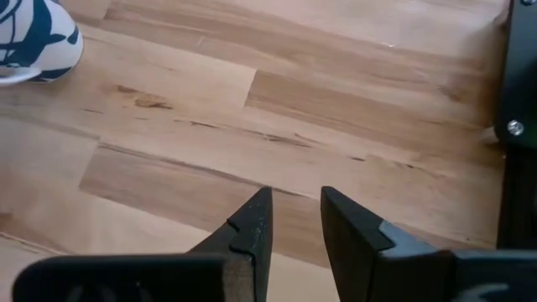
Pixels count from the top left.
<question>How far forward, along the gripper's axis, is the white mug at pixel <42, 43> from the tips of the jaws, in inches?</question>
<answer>Close to 4.3 inches.</answer>
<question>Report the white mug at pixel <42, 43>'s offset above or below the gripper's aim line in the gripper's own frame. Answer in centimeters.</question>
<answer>The up/down offset of the white mug at pixel <42, 43> from the tool axis, in gripper coordinates, is 6.1 centimeters up.</answer>
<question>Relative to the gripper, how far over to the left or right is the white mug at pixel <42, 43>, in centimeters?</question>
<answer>17.4 centimeters to the left to line up with the white mug at pixel <42, 43>.</answer>
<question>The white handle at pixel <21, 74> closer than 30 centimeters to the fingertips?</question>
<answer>Yes.</answer>
